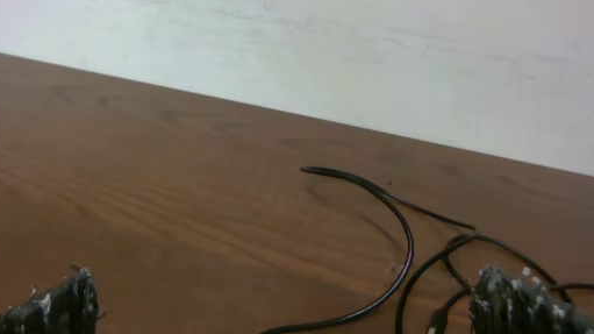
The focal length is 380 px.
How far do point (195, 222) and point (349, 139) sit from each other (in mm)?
287

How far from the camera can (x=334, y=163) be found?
49.8cm

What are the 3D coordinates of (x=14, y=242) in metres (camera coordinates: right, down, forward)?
(-0.240, 0.064, 0.305)

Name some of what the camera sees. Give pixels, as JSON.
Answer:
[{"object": "black cable", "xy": [409, 257]}]

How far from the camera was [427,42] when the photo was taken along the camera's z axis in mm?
530

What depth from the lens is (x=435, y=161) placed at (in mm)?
544

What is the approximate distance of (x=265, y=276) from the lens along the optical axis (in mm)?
316

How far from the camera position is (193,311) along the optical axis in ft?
0.91

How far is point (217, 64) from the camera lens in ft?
2.00

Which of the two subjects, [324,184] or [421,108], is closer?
[324,184]

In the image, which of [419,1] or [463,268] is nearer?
[463,268]

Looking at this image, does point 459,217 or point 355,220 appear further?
point 459,217

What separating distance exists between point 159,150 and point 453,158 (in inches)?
16.06

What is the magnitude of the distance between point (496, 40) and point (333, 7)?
22.2cm

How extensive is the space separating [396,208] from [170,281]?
25.4 centimetres

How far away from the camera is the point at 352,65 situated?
0.57m

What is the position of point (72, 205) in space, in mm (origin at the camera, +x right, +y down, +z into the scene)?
(-220, 38, 356)

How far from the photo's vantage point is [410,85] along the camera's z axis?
1.838ft
